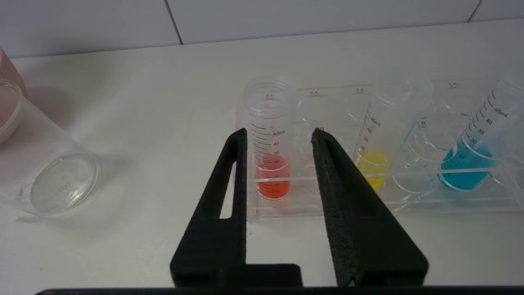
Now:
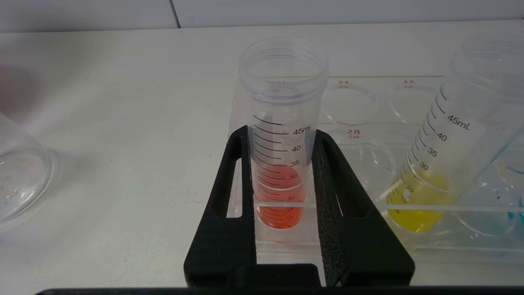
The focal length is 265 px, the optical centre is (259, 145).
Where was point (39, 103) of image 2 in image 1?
[74, 118]
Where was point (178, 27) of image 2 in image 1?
[181, 43]
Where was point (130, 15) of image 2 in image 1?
[139, 38]
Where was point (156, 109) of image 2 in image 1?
[171, 117]
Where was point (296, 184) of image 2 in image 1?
[282, 166]
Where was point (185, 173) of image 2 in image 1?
[200, 165]
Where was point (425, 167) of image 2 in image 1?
[364, 149]
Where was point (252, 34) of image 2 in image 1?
[243, 48]
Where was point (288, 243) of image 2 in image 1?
[282, 209]
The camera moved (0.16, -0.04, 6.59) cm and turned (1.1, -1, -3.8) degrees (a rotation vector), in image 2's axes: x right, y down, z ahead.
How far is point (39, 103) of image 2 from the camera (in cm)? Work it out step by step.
In image 1: (74, 118)
Lens distortion: small
With the camera's turn undone = (74, 118) rotated by (-1.1, 1, 3.8) degrees = (83, 112)
Shift in x = 83 − 39 = 44 px
Pixels from centre = 83 − 259 = -176 px
Depth = (focal length × move right − pixels from centre × move ahead) / shift = (265 × 0.16 − (-176) × 6.59) / 44 = (42.4 − (-1159.84)) / 44 = 1202.24 / 44 = 27.3 cm
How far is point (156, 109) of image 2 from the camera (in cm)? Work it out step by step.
In image 1: (171, 117)
Lens distortion: small
With the camera's turn undone = (171, 117) rotated by (-1.1, 1, 3.8) degrees = (178, 117)
Shift in x = 178 − 156 = 22 px
Pixels from centre = 178 − 259 = -81 px
Depth = (focal length × move right − pixels from centre × move ahead) / shift = (265 × 0.16 − (-81) × 6.59) / 22 = (42.4 − (-533.79)) / 22 = 576.19 / 22 = 26.2 cm
